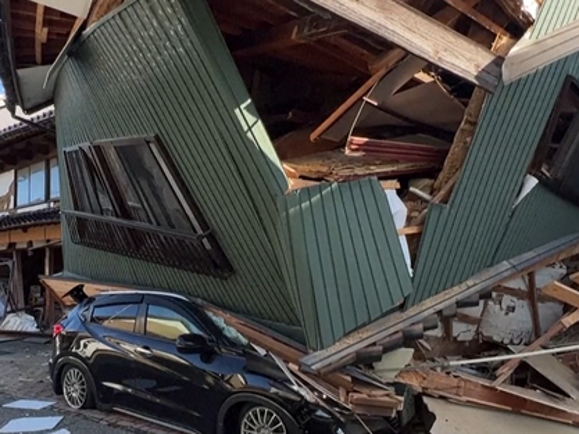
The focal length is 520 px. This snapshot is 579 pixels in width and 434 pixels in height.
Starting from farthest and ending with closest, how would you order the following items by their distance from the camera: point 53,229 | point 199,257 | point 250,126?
point 53,229
point 199,257
point 250,126

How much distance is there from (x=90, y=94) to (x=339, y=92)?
10.9 ft

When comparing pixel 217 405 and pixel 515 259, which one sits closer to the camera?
pixel 217 405

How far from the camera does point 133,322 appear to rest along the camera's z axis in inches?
244

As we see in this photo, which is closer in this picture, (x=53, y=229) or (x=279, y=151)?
(x=279, y=151)

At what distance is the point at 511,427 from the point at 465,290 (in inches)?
58.6

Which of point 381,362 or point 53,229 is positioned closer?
point 381,362

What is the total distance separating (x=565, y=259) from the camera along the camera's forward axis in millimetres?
7870

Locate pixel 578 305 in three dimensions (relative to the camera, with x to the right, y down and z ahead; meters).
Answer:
(3.12, 0.98, 5.92)

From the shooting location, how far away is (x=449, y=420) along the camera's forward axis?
16.6 feet

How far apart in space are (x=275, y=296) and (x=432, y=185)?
7.11ft

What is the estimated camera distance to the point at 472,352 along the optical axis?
6.45 m

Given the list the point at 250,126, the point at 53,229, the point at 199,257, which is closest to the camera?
the point at 250,126

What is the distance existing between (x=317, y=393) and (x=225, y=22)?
4.08m

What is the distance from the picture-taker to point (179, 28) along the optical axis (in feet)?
16.4

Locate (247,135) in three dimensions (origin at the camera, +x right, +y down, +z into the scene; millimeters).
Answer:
(-403, -772, 4976)

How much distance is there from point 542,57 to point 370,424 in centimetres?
418

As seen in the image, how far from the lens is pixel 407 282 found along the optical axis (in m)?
5.36

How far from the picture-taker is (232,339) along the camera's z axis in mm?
5439

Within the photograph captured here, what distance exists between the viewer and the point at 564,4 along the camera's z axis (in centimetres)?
615

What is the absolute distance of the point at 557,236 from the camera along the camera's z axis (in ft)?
24.7

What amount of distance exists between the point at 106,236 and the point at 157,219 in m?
1.55

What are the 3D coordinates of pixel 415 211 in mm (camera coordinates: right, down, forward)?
(1357, -53, 5811)
